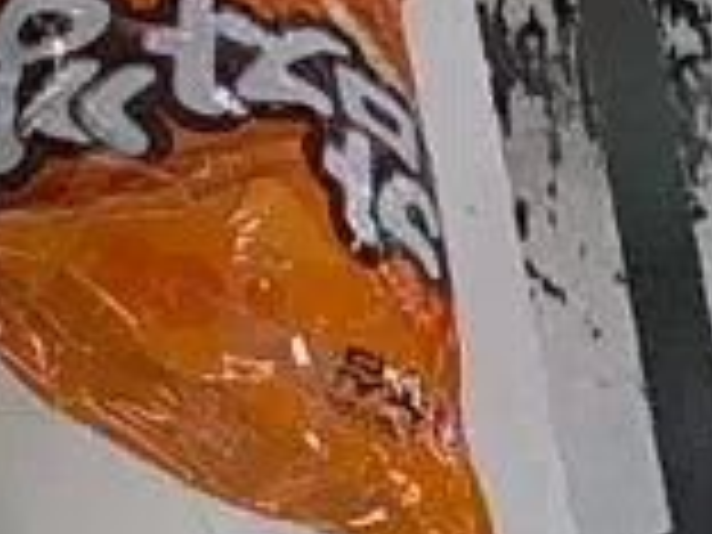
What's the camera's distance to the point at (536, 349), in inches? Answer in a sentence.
From the viewpoint of this photo, the point at (536, 349) is 19.6 in away.
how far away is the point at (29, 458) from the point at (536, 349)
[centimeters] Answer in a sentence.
A straight line from the point at (536, 349) to the point at (29, 458) would be 27.2 cm long.
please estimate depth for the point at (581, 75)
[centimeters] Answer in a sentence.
From the lens, the point at (581, 75) is about 206.0 cm away.
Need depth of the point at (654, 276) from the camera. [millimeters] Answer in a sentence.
The point at (654, 276) lies at roughly 2122 mm from the camera.
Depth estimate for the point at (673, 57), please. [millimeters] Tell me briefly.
The depth of the point at (673, 57) is 2364 mm.
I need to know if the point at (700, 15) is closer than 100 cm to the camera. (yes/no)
no
